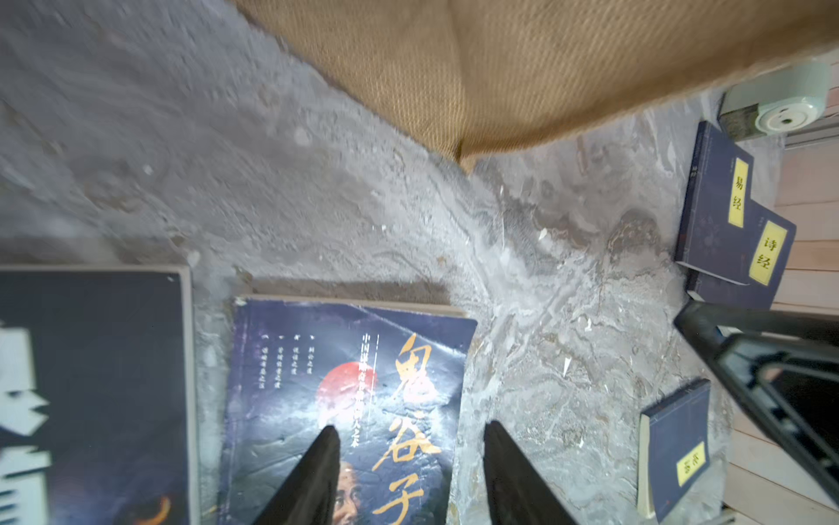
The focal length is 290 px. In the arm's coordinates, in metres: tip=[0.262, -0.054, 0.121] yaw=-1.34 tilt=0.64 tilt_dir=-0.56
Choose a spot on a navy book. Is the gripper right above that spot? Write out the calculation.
Navy book: pixel (359, 367)
Going straight down, the gripper lands at: (341, 354)
Gap right in the picture ≈ 0.011 m
Gap up in the picture ≈ -0.009 m
Picture right, in the arm's axes = (cos(yaw), sin(yaw)) = (cos(-1.34), sin(-1.34)) = (0.229, -0.973)
Picture up, in the arm's axes = (-sin(yaw), cos(yaw)) = (0.973, 0.229)
Move = gap right × picture right + gap up × picture up = 0.011 × (0.229, -0.973) + (-0.009) × (0.973, 0.229) = (-0.006, -0.013) m
Target = tip + move = (0.262, -0.054) + (-0.006, -0.013) = (0.256, -0.067) m
Distance to move = √((-0.006)² + (-0.013)²) = 0.014 m
Lined up (within 0.02 m)? 0.014 < 0.02, so yes
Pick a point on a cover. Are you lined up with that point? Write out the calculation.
Cover: pixel (97, 416)
Going straight down, the gripper lands at: (341, 354)
Gap right in the picture ≈ -0.107 m
Gap up in the picture ≈ -0.011 m
Picture right, in the arm's axes = (cos(yaw), sin(yaw)) = (cos(-1.34), sin(-1.34)) = (0.229, -0.973)
Picture up, in the arm's axes = (-sin(yaw), cos(yaw)) = (0.973, 0.229)
Move = gap right × picture right + gap up × picture up = -0.107 × (0.229, -0.973) + (-0.011) × (0.973, 0.229) = (-0.035, 0.102) m
Target = tip + move = (0.262, -0.054) + (-0.035, 0.102) = (0.227, 0.048) m
Distance to move = √((-0.035)² + 0.102²) = 0.108 m
Lined up (within 0.02 m)? 0.108 ≥ 0.02, so no
